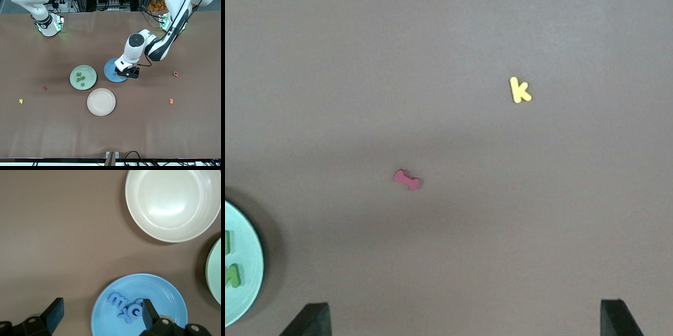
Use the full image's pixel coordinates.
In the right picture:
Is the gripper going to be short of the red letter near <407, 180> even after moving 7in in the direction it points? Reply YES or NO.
YES.

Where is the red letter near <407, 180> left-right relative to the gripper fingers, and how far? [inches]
4.0 to the left

